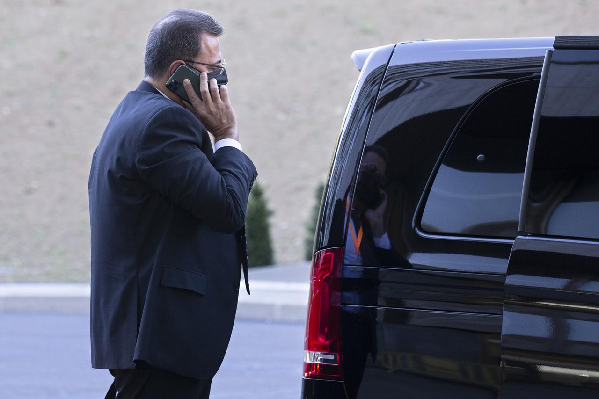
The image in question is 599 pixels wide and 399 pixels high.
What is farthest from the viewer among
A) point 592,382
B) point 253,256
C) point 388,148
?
point 253,256

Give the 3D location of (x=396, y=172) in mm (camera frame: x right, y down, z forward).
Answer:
(288, -81, 4586)

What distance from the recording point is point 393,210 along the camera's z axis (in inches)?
179

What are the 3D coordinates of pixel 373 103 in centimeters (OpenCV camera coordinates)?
(23, -30, 481)

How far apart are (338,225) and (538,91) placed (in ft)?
2.53

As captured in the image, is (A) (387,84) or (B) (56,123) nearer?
(A) (387,84)

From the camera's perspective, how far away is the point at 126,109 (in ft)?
17.3

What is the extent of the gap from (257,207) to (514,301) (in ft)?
76.2

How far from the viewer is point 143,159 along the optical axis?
4895 mm

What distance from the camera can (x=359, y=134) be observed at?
4.79 metres

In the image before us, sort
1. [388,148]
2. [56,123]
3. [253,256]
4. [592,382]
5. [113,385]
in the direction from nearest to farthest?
[592,382] → [388,148] → [113,385] → [253,256] → [56,123]

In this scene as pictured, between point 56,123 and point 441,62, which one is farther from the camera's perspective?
point 56,123

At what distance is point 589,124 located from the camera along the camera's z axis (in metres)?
4.23

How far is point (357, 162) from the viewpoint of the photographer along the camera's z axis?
4723 mm

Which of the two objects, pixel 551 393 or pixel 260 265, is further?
pixel 260 265

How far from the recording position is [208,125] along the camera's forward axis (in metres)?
5.53

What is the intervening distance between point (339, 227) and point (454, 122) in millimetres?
487

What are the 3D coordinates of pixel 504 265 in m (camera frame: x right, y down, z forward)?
(0.56, 0.18, 4.25)

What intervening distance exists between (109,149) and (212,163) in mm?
415

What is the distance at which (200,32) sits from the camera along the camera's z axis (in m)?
5.39

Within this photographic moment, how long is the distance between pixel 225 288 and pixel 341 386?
2.65 feet

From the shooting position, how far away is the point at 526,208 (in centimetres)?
422

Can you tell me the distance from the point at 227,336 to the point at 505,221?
138 cm
